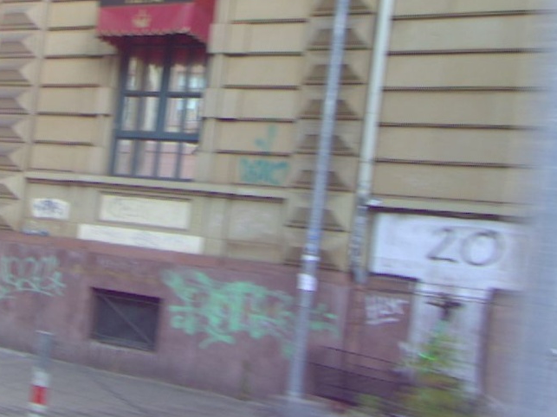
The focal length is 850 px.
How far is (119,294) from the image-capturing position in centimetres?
907

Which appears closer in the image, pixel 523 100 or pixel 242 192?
pixel 523 100

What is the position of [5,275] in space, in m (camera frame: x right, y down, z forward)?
(-3.12, 0.73, 9.44)

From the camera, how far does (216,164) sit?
8759 mm

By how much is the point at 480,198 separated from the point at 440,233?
0.44 m

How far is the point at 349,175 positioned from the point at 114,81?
294 centimetres

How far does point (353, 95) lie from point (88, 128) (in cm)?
307

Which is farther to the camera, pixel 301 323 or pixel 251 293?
pixel 251 293

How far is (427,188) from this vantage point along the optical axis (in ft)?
26.3

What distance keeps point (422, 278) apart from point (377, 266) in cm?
43

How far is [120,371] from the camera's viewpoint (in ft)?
28.6

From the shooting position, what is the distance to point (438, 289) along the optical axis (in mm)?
7859

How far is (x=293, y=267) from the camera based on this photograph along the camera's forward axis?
8270 mm

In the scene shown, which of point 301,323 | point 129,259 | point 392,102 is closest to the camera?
point 301,323

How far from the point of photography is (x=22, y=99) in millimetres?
9629

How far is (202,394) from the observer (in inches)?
319

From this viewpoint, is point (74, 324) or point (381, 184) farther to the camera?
point (74, 324)

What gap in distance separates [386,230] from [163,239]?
2.29 meters

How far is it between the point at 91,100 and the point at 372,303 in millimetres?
3824

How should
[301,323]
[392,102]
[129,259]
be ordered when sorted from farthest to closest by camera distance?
[129,259]
[392,102]
[301,323]

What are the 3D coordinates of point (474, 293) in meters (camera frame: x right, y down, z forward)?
(1.66, 0.72, 7.77)

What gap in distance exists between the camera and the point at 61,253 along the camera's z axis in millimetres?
9181

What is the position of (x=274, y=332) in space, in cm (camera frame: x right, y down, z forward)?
(-5, 114, 818)
